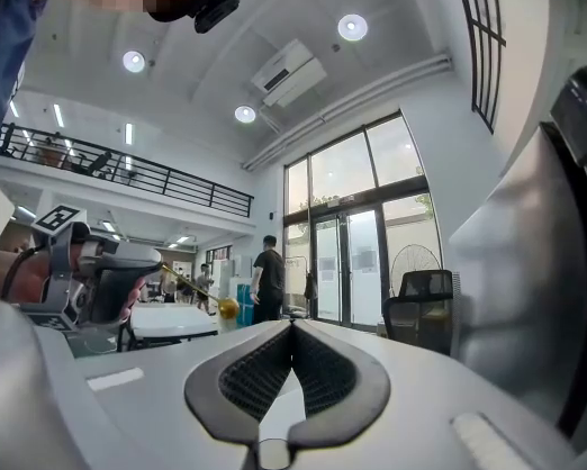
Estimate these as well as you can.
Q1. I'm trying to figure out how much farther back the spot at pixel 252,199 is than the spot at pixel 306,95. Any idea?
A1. 5.9 feet.

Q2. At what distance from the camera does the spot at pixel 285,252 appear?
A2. 14.7 feet.

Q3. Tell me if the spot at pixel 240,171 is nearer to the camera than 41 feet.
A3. Yes.

